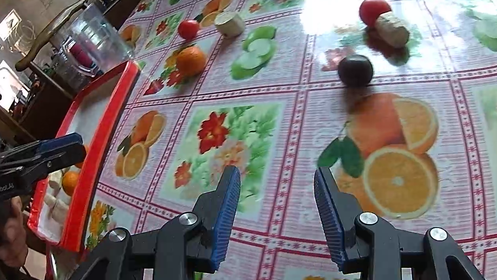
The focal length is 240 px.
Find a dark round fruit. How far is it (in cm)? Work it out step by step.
Location: (354, 68)
Edges: (355, 54), (355, 87)
Apparent size = 87 - 54 = 33 px
Actual size ~ 2.4 cm
Depth = focal length * actual size / apparent size = 240 * 2.4 / 33 = 17.5 cm
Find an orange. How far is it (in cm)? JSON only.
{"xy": [418, 118], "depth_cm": 14.5}
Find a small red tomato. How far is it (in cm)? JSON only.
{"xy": [372, 7], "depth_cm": 19.8}
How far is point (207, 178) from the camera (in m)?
0.18
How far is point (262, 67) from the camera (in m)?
0.24
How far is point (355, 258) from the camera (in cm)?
6.3
